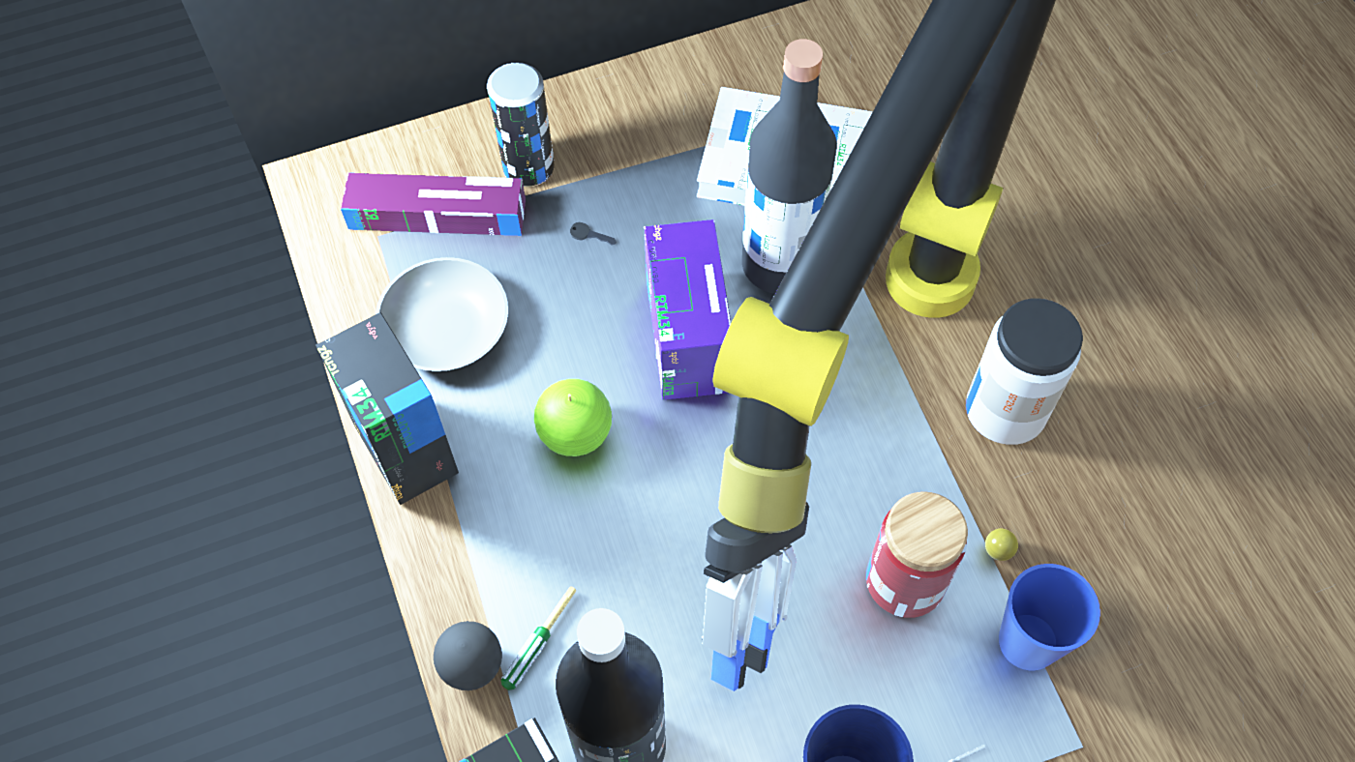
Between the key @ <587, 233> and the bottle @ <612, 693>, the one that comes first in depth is the bottle.
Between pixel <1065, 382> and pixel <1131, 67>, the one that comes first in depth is pixel <1065, 382>.
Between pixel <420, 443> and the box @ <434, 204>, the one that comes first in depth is pixel <420, 443>.
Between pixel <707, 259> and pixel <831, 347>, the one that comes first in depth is pixel <831, 347>.
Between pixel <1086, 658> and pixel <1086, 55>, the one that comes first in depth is pixel <1086, 658>.
